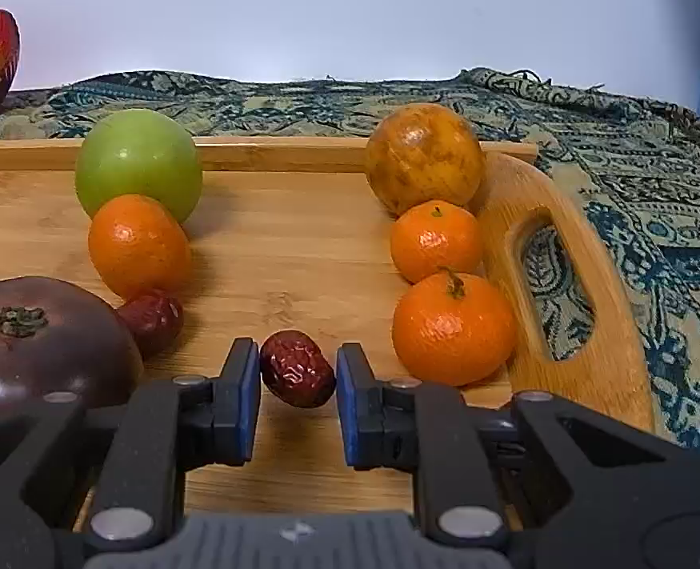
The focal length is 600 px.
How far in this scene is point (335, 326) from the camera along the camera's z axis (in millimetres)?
221

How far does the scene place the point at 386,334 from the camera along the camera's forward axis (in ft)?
0.712

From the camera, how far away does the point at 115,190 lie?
0.233 m

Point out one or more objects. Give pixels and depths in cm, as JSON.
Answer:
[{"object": "mandarin", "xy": [454, 330], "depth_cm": 18.3}, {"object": "orange", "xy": [138, 245], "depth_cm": 20.6}, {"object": "dark purple fruit", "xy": [34, 347], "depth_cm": 14.2}]

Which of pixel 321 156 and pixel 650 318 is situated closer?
pixel 650 318

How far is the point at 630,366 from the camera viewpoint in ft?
0.524

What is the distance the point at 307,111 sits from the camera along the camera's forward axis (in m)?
0.449

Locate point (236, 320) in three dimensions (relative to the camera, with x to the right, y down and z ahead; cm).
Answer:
(-4.3, 1.4, 22.3)

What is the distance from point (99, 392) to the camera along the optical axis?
14.7 centimetres

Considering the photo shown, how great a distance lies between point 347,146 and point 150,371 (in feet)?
0.567

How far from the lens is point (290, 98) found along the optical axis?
49.7cm

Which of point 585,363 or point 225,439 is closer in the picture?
point 225,439

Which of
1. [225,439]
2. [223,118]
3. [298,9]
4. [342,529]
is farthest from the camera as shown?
[298,9]

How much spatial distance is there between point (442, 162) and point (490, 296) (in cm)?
8.4

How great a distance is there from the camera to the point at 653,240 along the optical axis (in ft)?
0.942

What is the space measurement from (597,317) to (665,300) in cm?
8.7

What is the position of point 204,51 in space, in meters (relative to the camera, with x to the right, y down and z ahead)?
(-0.164, -0.262, 0.625)

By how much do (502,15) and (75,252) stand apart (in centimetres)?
53.5
